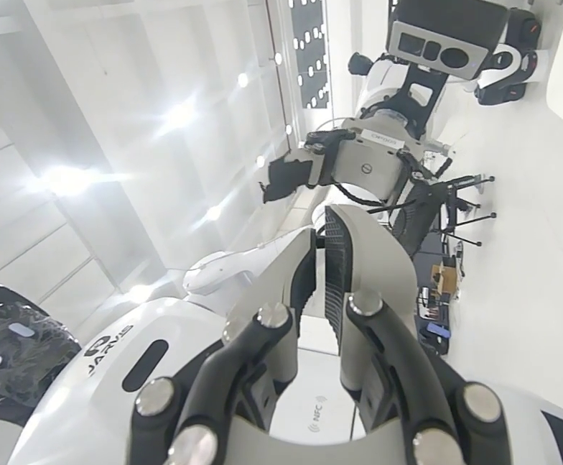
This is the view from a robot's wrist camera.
how far away is point (187,17) from point (166,74)
Report lengths in metres. Return JSON. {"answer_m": 1.05}
How far away does point (243,192) sit from the point where this was shot? Report lengths in metres. Return JSON. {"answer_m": 6.94}
Which is closer to where the photo was taken from, point (323,71) or point (250,347)? Return JSON. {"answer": "point (250,347)"}
Camera distance of point (156,257)? Report lengths in metres. Return JSON. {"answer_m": 5.27}
